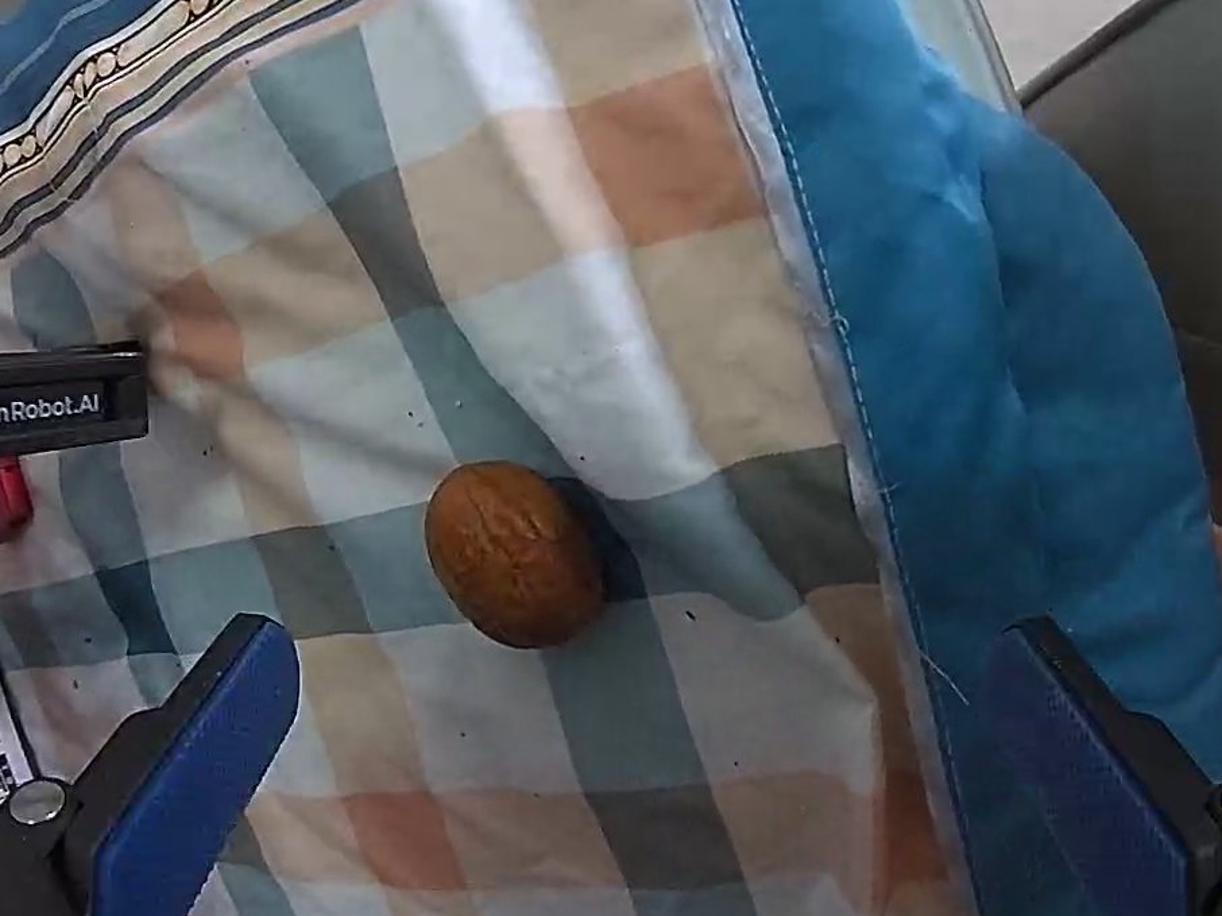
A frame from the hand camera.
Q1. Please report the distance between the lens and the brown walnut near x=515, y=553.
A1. 6.3 inches from the camera.

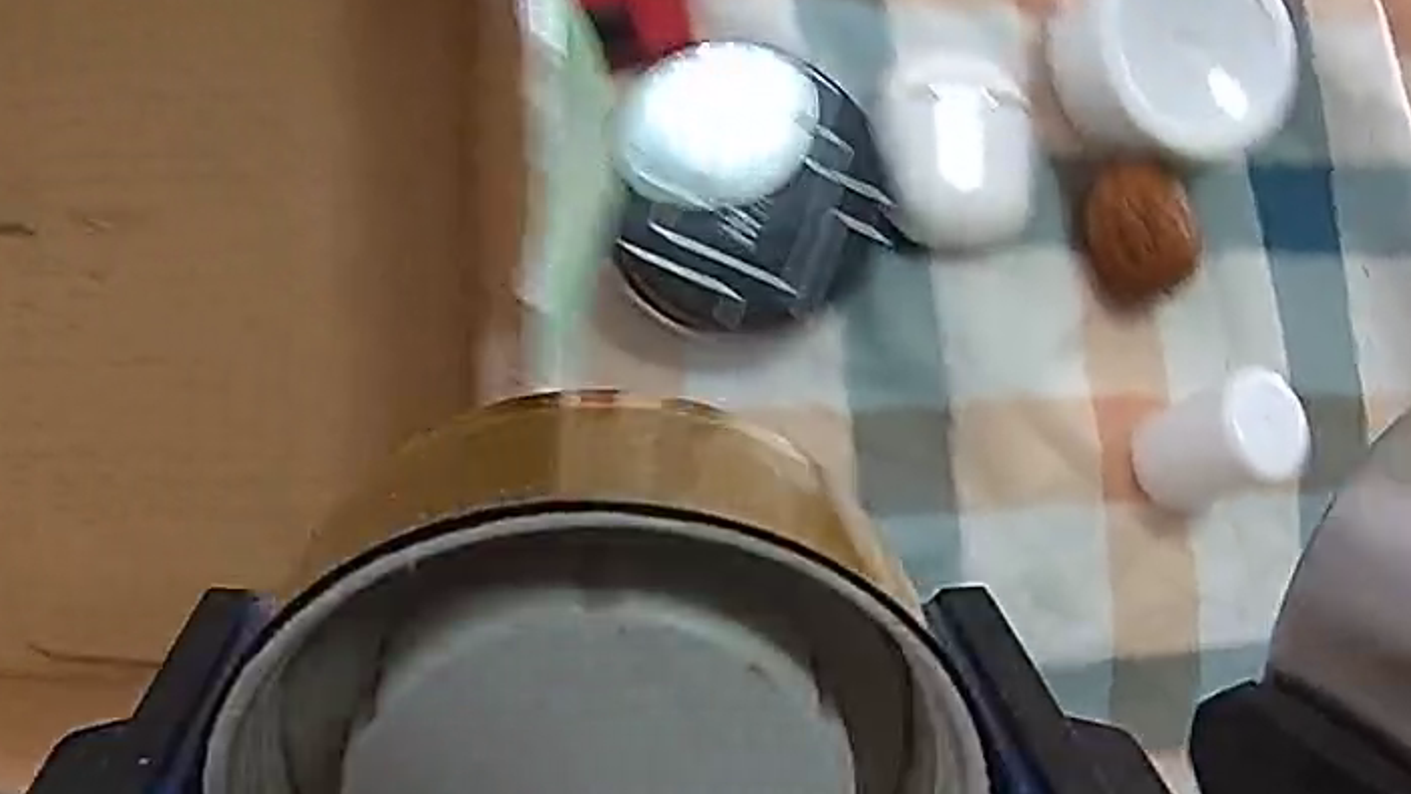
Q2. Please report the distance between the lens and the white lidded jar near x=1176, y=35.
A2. 12.6 inches from the camera.

